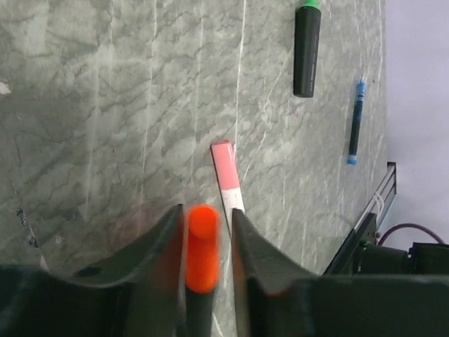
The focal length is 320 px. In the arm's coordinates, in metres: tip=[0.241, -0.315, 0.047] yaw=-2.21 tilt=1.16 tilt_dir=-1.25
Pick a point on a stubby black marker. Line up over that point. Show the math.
Stubby black marker: at (307, 13)
Spot straight below the gripper: (208, 214)
Gap right in the picture ≈ 0.144 m
Gap up in the picture ≈ 0.155 m
Picture right, in the arm's axes = (cos(yaw), sin(yaw)) = (cos(-2.21), sin(-2.21)) = (-0.597, -0.803)
Picture up, in the arm's axes = (-sin(yaw), cos(yaw)) = (0.803, -0.597)
Move = gap right × picture right + gap up × picture up = 0.144 × (-0.597, -0.803) + 0.155 × (0.803, -0.597) = (0.038, -0.208) m
Target = tip + move = (0.241, -0.315) + (0.038, -0.208) = (0.279, -0.523) m
Distance to move = √(0.038² + (-0.208)²) = 0.211 m
Lined up before the move (within 0.02 m)? 0.211 ≥ 0.02, so no
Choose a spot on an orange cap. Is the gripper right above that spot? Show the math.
Orange cap: at (201, 278)
Spot straight below the gripper: (208, 214)
Gap right in the picture ≈ -0.004 m
Gap up in the picture ≈ -0.029 m
Picture right, in the arm's axes = (cos(yaw), sin(yaw)) = (cos(-2.21), sin(-2.21)) = (-0.597, -0.803)
Picture up, in the arm's axes = (-sin(yaw), cos(yaw)) = (0.803, -0.597)
Move = gap right × picture right + gap up × picture up = -0.004 × (-0.597, -0.803) + (-0.029) × (0.803, -0.597) = (-0.021, 0.021) m
Target = tip + move = (0.241, -0.315) + (-0.021, 0.021) = (0.220, -0.294) m
Distance to move = √((-0.021)² + 0.021²) = 0.030 m
Lined up (within 0.02 m)? 0.030 ≥ 0.02, so no
